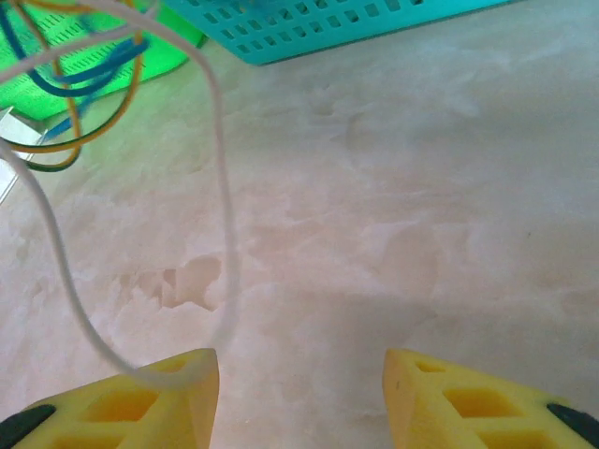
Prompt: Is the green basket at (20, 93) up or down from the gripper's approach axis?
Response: Up

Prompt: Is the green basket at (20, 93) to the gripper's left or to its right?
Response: Left

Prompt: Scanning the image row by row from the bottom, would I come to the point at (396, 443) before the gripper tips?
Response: Yes

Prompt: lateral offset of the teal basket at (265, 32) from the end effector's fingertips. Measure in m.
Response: Left: 0.019 metres

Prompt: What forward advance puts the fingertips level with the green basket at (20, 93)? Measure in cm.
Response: Roughly 32.9 centimetres

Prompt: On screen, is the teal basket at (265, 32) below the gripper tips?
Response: No

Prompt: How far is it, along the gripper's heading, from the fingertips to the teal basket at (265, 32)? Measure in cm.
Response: Roughly 16.4 centimetres

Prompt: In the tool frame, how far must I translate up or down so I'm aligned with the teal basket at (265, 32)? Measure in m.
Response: Up: 0.082 metres

